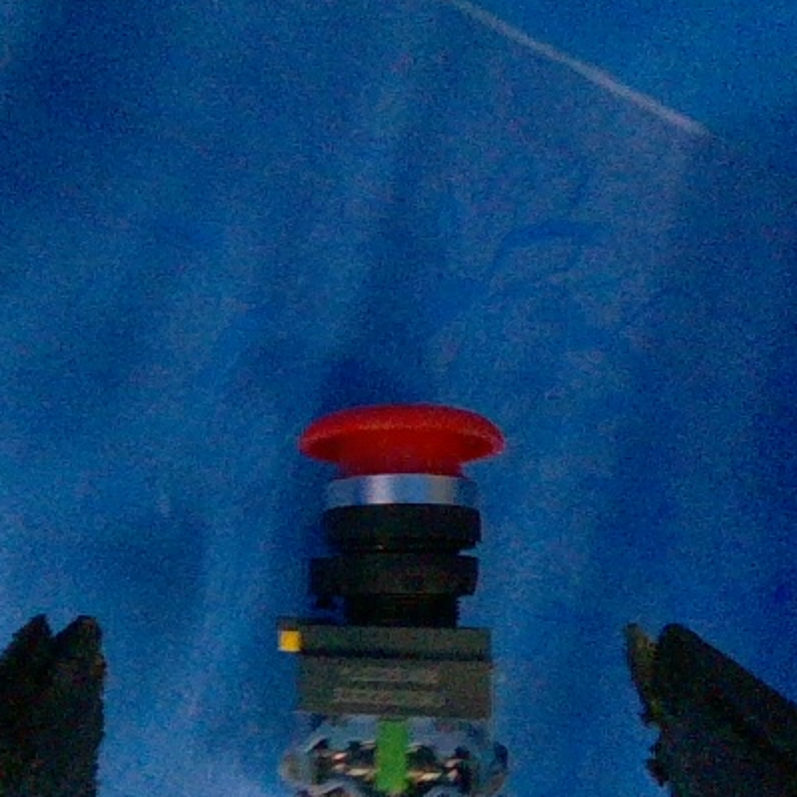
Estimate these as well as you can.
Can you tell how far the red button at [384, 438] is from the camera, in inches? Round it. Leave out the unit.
6
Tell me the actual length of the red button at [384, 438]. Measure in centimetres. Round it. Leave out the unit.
4
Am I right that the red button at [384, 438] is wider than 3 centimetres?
No.
